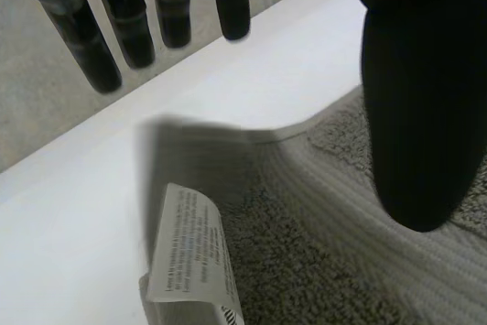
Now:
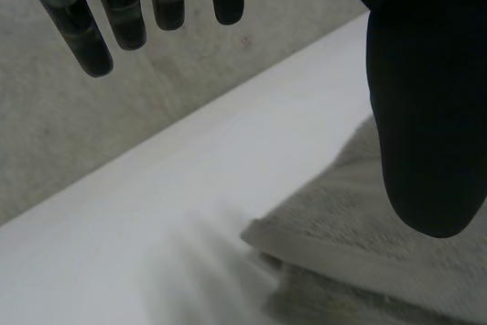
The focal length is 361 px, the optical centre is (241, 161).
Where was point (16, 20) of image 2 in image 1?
out of view
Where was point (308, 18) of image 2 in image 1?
out of view
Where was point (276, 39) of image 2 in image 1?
out of view
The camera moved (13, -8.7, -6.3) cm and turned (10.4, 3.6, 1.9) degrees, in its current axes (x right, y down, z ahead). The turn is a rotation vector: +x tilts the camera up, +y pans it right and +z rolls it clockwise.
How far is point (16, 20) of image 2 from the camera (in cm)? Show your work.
Same point in image 1: out of view, so can't triangulate
Depth by eye ≈ 56.3 cm
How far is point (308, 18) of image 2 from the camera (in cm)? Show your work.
Same point in image 1: out of view, so can't triangulate
Depth by eye ≈ 80.5 cm
